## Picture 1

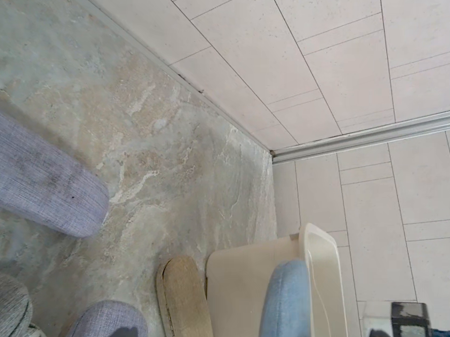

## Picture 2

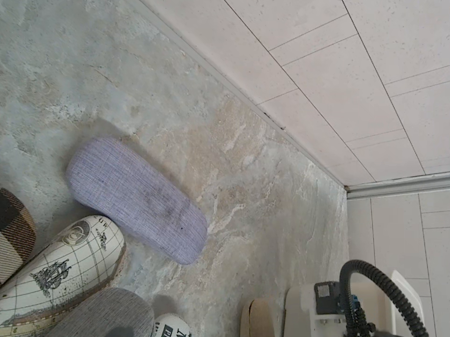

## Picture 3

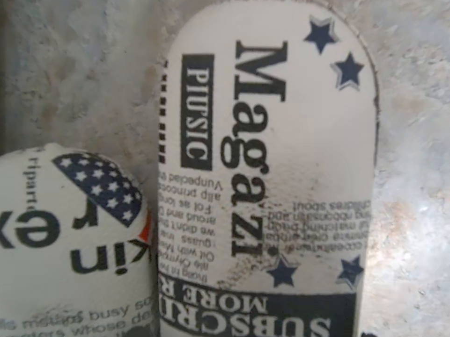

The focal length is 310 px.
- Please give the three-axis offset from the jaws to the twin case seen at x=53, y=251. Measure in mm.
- left: 53 mm, up: 30 mm, forward: 1 mm
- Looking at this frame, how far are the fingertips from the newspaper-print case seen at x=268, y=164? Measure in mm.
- 52 mm
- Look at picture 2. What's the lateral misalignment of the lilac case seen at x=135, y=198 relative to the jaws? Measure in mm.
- left: 108 mm
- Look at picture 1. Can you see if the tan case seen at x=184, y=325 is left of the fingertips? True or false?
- true
